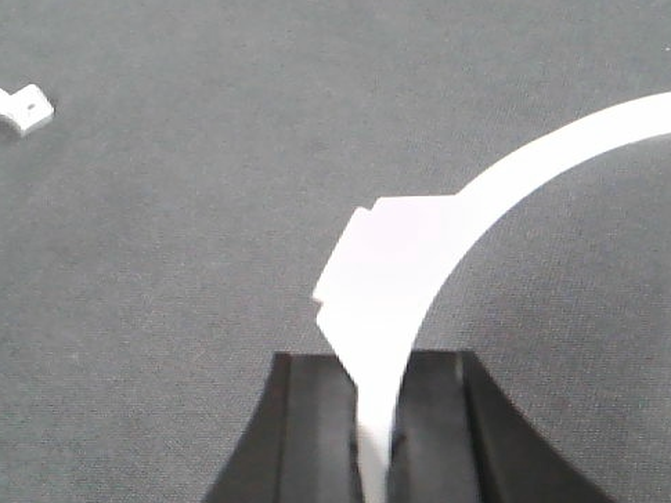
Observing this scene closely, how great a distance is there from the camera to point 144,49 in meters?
0.566

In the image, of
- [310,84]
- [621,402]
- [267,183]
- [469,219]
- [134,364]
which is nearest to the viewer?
[469,219]

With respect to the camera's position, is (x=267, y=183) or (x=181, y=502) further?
(x=267, y=183)

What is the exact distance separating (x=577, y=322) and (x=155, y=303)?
0.252 meters

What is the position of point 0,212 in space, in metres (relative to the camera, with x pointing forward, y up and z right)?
(0.500, 0.028, -0.235)

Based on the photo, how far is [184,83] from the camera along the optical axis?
0.536m

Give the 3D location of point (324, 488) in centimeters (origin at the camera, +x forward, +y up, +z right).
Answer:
(8.5, -2.8, -0.1)

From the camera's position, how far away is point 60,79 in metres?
0.566

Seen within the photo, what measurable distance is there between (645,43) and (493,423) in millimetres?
461

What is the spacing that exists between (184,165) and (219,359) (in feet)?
0.512

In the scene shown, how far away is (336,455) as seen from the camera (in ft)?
0.294

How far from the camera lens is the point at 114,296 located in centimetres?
44.4

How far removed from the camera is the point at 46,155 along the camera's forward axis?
521 millimetres

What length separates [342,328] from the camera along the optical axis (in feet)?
0.366

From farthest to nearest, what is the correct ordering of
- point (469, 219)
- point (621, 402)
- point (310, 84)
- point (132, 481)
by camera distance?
point (310, 84)
point (132, 481)
point (621, 402)
point (469, 219)

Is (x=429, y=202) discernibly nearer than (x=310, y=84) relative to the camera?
Yes

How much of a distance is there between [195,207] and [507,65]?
243 mm

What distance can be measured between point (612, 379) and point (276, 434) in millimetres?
306

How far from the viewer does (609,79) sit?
1.513ft

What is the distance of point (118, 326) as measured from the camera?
0.432 meters

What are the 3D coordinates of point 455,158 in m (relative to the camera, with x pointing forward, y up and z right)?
(0.452, 0.063, 0.080)

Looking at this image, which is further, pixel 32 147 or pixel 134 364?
pixel 32 147

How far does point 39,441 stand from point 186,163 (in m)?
0.200
